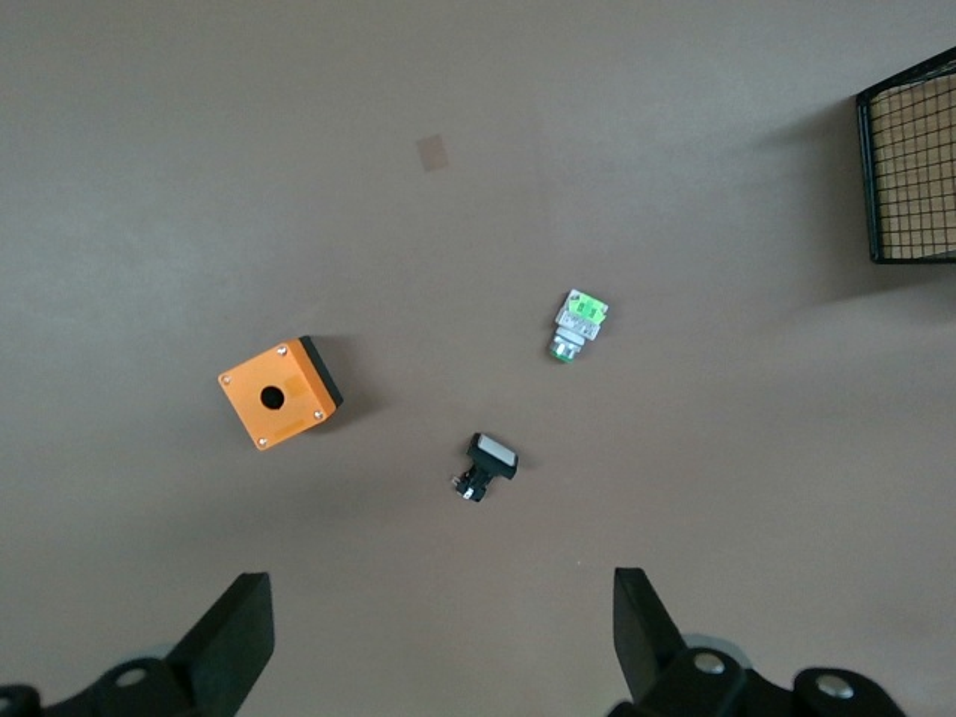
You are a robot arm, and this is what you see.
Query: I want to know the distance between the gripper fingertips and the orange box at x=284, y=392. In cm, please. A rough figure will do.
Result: 38
